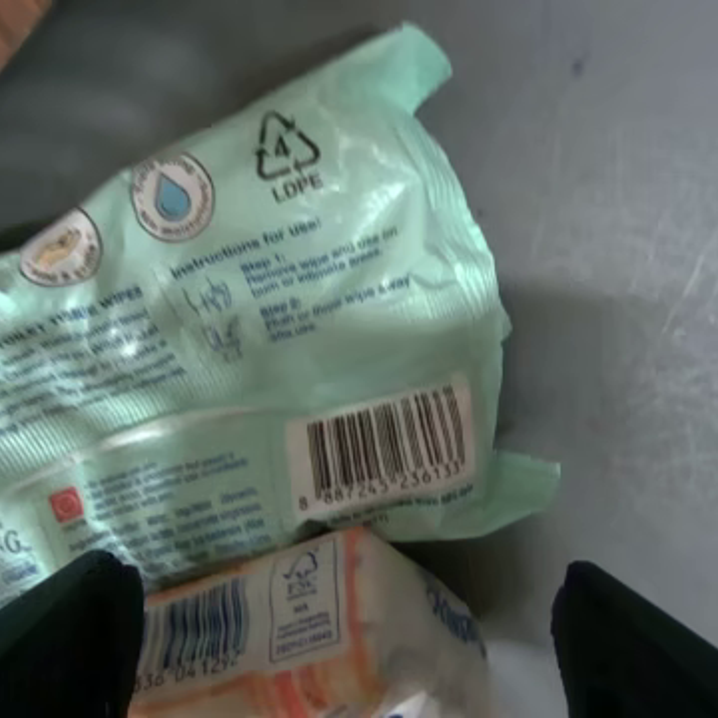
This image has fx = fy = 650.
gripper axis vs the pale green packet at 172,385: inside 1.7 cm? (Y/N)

N.

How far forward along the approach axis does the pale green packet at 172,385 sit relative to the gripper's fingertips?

0.8 in.

